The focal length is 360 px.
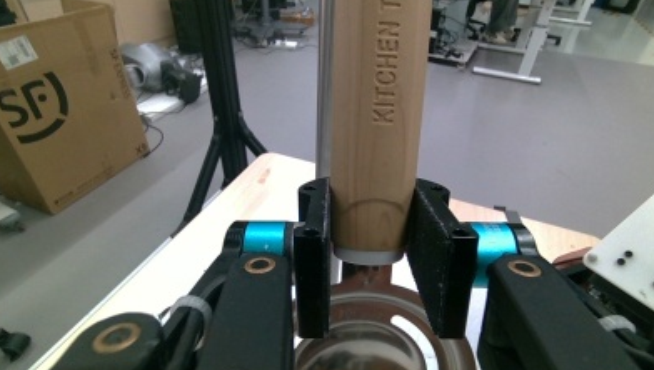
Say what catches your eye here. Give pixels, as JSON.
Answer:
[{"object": "shiny round metal bowl", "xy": [372, 349]}]

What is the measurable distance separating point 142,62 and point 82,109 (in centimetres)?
79.5

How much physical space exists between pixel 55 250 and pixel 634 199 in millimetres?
2375

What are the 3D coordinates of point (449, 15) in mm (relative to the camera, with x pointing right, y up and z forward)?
(1062, 1465, 3111)

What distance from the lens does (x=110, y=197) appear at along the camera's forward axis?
1.474m

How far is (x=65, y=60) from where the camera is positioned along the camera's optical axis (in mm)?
1277

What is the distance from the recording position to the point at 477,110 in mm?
2261

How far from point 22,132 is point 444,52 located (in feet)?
9.103

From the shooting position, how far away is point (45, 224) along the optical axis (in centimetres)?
134.2

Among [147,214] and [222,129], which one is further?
[147,214]

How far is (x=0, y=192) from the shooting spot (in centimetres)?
143.8

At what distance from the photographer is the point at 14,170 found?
129.2 centimetres

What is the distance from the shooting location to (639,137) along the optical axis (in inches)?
82.11

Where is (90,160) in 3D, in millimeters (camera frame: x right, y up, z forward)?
(-947, 97, 1459)

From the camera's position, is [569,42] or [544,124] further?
[569,42]

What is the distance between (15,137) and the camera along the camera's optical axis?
1197 millimetres

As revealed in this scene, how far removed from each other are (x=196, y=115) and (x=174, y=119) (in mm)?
116
